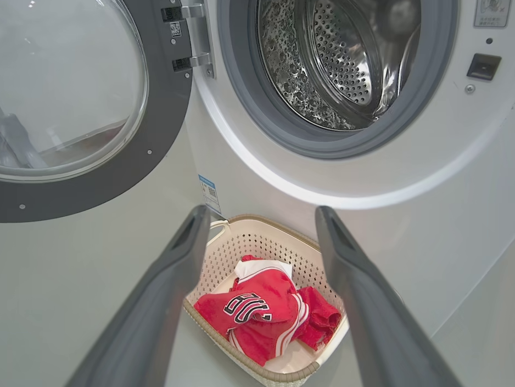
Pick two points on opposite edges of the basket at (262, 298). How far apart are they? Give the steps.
Physical size ≈ 22.3 cm
Endpoints: (221, 348), (312, 240)
Apparent size = sqrt((312 - 221)^2 + (348 - 240)^2) = 141 px
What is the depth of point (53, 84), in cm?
29.9
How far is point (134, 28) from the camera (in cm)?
34.4
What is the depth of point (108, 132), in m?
0.361
